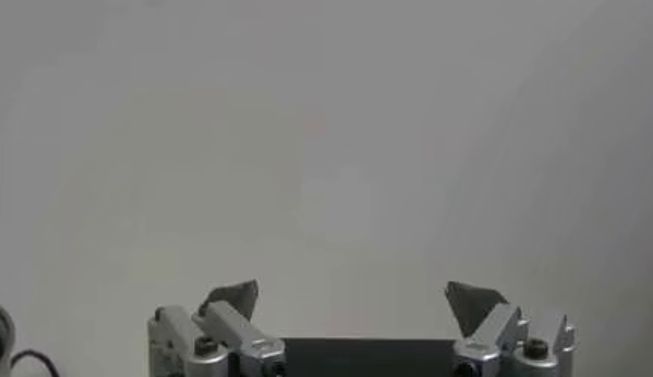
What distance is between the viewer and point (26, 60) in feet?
1.83

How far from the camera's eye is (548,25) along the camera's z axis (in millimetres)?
539

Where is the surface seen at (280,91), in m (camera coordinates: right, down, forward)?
(-0.052, -0.109, 0.558)

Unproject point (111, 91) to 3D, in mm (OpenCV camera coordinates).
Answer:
(-244, -110, 562)

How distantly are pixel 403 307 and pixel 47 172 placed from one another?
0.45m

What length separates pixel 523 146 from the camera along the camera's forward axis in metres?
0.56

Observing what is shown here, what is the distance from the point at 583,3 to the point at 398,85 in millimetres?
221

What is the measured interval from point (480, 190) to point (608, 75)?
190mm

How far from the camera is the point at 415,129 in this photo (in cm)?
56.3

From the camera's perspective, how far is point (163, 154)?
574mm

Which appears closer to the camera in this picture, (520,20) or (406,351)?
(406,351)

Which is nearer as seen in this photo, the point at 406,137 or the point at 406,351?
the point at 406,351

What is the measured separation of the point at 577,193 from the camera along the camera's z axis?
1.883 ft

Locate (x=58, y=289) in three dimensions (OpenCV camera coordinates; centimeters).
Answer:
(-32.5, 12.2, 60.5)

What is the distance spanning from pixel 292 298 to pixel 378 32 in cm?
32.5

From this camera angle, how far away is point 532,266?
591 mm

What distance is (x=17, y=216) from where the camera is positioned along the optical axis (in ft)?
1.94

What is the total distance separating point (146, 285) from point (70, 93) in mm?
239

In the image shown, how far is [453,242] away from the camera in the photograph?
58.7cm

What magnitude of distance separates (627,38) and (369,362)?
547 millimetres
